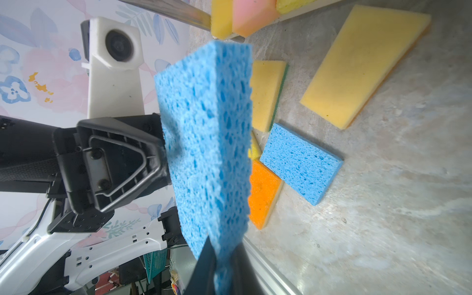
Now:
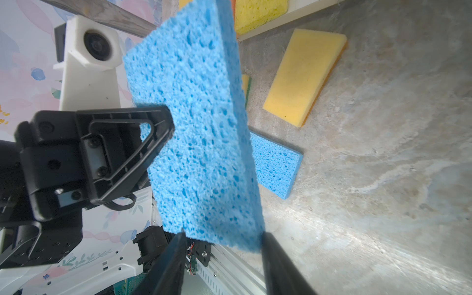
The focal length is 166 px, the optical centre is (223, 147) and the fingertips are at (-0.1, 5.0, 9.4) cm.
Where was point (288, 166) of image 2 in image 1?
[324, 171]
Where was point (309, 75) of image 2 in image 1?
[367, 68]
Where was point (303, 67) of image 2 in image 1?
[359, 58]
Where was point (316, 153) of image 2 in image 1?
[360, 161]
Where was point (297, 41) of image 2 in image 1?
[355, 22]
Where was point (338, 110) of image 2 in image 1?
[399, 114]
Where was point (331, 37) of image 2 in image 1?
[405, 18]
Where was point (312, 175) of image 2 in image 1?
[352, 185]
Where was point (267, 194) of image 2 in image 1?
[294, 196]
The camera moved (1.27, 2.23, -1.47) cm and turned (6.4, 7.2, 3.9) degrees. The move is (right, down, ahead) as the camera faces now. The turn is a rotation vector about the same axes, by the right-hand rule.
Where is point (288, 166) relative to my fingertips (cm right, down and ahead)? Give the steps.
In image 1: (324, 171)
Lens distortion: small
Without the rotation = (324, 171) rotated by (-6.4, -7.2, -3.9) degrees = (301, 182)
Disparity in y = 182 − 166 = 16 px
Pixels from centre = 182 − 147 = 35 px
Depth = (focal length × move down − pixels from centre × move ahead) ÷ disparity = (166 × 2.23 − 35 × (-1.47)) ÷ 16 = (370.18 − (-51.45)) ÷ 16 = 421.63 ÷ 16 = 26.4 cm
Right of the camera ≈ 10.4 cm
Down from the camera ≈ 2.8 cm
Offset = (right, down, depth) − fingertips = (10.4, 2.8, 26.4) − (-0.1, 5.0, 9.4) = (10.5, -2.2, 17.0) cm
If I closed now, would that point be between the fingertips? no
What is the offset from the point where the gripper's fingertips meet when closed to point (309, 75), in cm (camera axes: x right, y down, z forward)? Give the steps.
In image 1: (367, 68)
Lens distortion: small
Without the rotation = (367, 68) rotated by (-6.4, -7.2, -3.9) degrees = (324, 88)
Disparity in x = 324 − 309 = 15 px
Pixels from centre = 324 − 223 = 101 px
Depth = (focal length × move right − pixels from centre × move ahead) ÷ disparity = (166 × 1.27 − 101 × (-1.47)) ÷ 15 = (210.82 − (-148.47)) ÷ 15 = 359.29 ÷ 15 = 24.0 cm
Right of the camera ≈ 12.6 cm
Down from the camera ≈ -9.8 cm
Offset = (right, down, depth) − fingertips = (12.6, -9.8, 24.0) − (-0.1, 5.0, 9.4) = (12.7, -14.8, 14.6) cm
If I closed now, would that point be between the fingertips? no
